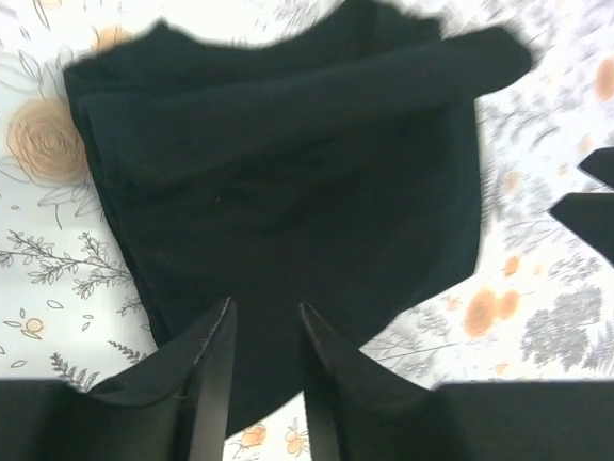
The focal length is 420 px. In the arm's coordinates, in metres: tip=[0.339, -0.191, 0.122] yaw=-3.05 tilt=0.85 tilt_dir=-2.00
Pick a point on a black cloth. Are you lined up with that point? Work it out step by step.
Black cloth: at (292, 171)
Going straight down, the gripper lands at: (191, 272)
Error right in the picture ≈ 0.061 m
Error up in the picture ≈ 0.053 m
Picture right, in the arm's axes = (cos(yaw), sin(yaw)) = (cos(-3.05), sin(-3.05)) = (-0.996, -0.091)
Picture up, in the arm's axes = (-sin(yaw), cos(yaw)) = (0.091, -0.996)
Move = error right × picture right + error up × picture up = 0.061 × (-0.996, -0.091) + 0.053 × (0.091, -0.996) = (-0.056, -0.058) m
Goal = tip + move = (0.339, -0.191) + (-0.056, -0.058) = (0.283, -0.249) m
Distance to move = √((-0.056)² + (-0.058)²) = 0.081 m
Lined up (within 0.02 m)? 0.081 ≥ 0.02, so no
